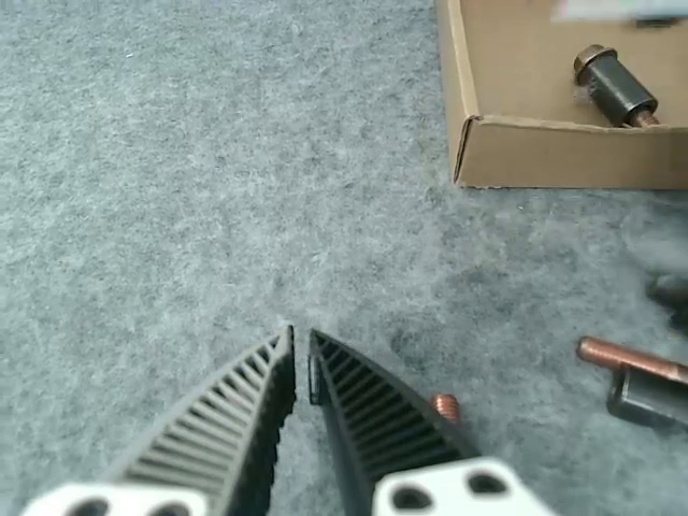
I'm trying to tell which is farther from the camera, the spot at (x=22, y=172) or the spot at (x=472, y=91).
spot at (x=22, y=172)
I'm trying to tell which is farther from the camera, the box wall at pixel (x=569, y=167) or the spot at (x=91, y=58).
spot at (x=91, y=58)
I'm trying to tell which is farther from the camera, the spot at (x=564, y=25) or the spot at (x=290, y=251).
spot at (x=564, y=25)
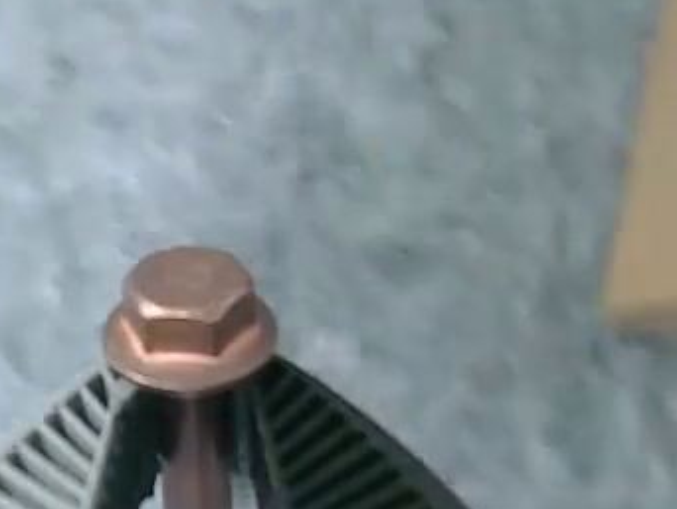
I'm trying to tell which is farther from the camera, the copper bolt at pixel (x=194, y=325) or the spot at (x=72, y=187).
spot at (x=72, y=187)
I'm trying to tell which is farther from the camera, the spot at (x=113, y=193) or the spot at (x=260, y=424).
spot at (x=113, y=193)
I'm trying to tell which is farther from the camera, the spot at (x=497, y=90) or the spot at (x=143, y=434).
spot at (x=497, y=90)
